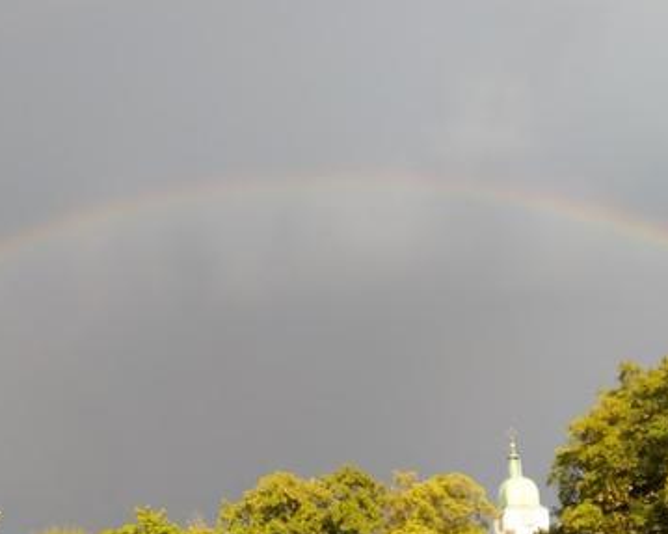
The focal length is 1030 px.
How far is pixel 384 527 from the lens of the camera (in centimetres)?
6848

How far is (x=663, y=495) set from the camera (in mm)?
44954

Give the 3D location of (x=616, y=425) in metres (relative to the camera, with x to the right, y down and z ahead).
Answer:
(13.31, 7.59, 50.26)

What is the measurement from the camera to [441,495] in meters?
68.7

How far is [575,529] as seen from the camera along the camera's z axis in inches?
1904

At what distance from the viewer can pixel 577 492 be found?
2158 inches

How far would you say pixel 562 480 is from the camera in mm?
55863

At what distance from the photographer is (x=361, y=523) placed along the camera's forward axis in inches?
2597

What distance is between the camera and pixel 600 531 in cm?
4804

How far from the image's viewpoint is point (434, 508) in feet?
225
